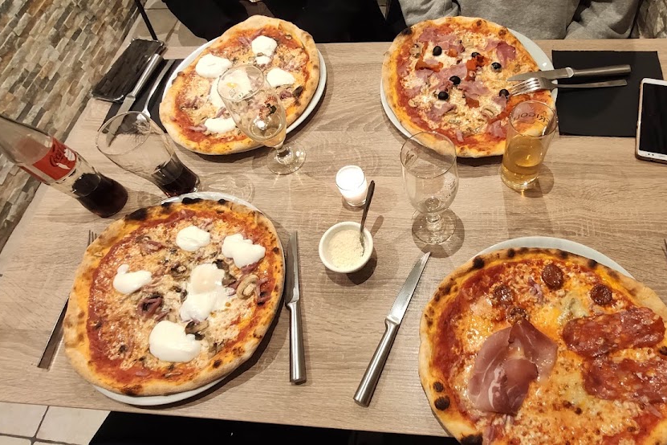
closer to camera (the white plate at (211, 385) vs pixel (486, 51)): the white plate at (211, 385)
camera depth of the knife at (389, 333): 60cm
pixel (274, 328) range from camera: 63cm
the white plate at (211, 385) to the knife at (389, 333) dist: 20cm
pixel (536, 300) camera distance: 61cm
